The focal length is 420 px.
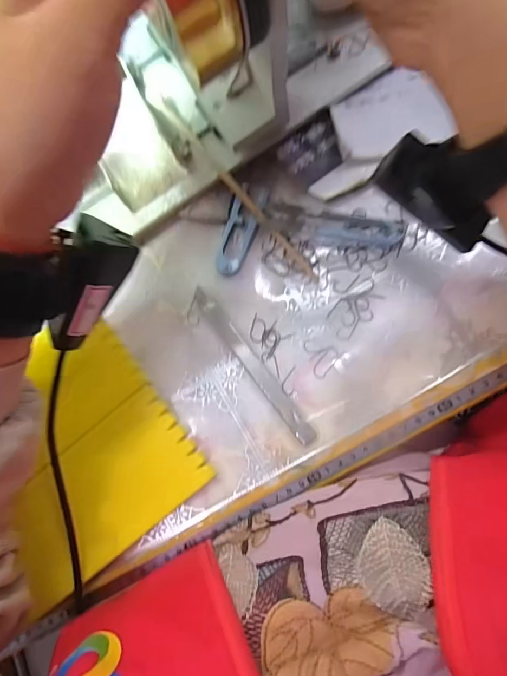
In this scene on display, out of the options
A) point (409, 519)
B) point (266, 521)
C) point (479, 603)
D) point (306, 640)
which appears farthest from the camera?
point (266, 521)

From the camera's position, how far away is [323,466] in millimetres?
283

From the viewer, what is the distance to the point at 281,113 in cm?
27.8

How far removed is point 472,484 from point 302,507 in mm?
99

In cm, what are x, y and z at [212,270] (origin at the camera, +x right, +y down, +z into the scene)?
(-3.0, -4.8, 31.0)

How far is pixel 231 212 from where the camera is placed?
309 mm

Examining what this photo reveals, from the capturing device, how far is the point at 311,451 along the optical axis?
11.16 inches

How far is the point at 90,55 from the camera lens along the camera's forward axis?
0.439 feet

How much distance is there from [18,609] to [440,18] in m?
0.353

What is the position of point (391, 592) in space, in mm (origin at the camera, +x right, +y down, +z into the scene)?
(62, 114, 178)

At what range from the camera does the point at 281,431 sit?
0.949 feet

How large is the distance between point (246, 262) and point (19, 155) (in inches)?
7.08

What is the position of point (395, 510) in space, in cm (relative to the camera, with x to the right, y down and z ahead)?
(7.8, 9.5, 22.3)

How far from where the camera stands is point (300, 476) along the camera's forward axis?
28.4 centimetres

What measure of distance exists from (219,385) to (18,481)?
0.136 metres

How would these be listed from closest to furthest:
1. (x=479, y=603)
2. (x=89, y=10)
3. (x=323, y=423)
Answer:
(x=89, y=10), (x=479, y=603), (x=323, y=423)

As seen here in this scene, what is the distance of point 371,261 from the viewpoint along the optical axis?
29.8 centimetres

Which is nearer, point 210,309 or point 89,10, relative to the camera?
point 89,10

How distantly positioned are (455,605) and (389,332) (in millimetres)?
170

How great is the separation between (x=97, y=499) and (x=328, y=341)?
0.197 m

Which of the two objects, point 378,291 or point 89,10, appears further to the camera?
point 378,291

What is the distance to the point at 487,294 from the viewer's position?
28.3 centimetres
